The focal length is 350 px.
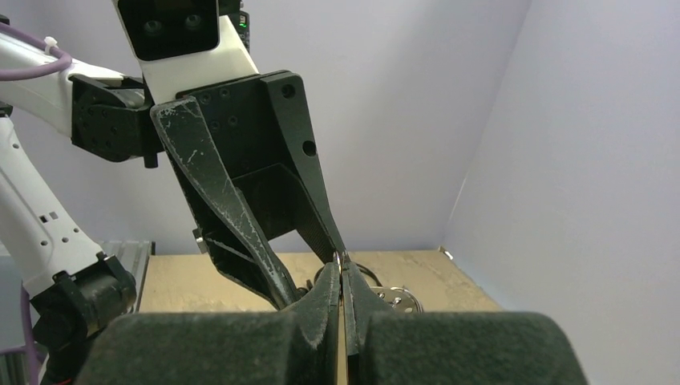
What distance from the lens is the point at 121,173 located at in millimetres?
630

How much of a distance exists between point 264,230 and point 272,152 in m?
0.05

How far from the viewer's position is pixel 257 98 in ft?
0.62

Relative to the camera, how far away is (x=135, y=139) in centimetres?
26.4

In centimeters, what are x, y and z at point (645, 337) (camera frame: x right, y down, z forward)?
(48.1, 22.6, 55.5)

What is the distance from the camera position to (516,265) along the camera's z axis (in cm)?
77.9

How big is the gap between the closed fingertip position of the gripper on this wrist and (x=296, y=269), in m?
0.62

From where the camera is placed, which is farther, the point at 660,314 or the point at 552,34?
the point at 552,34

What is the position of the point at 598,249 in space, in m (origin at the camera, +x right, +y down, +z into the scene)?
(0.459, 0.094, 0.627)

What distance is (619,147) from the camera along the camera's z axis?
1.990 feet

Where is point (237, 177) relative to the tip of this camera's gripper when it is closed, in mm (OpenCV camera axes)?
(-60, -37, 50)

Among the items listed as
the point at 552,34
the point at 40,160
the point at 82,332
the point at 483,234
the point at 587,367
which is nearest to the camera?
the point at 82,332

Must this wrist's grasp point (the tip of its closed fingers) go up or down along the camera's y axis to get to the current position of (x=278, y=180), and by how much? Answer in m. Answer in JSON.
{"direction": "up", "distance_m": 0.036}

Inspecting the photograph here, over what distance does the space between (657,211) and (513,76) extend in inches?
16.61

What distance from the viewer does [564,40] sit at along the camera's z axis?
709 millimetres

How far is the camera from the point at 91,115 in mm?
269

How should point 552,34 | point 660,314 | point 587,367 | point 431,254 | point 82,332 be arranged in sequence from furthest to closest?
point 431,254 → point 552,34 → point 587,367 → point 660,314 → point 82,332

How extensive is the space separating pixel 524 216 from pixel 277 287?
29.20 inches

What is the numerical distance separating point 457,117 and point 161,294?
740mm

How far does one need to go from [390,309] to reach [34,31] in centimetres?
69.4

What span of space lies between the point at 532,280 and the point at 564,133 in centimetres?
31.2

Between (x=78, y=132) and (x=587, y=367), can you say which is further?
(x=587, y=367)

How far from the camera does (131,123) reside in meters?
0.26

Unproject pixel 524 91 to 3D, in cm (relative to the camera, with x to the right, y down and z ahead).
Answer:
(40.7, -24.3, 79.3)

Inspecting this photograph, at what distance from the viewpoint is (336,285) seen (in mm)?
111

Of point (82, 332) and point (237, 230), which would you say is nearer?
point (237, 230)

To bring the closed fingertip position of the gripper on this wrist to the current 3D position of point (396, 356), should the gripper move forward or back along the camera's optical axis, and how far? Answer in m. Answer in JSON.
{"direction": "back", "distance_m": 0.116}
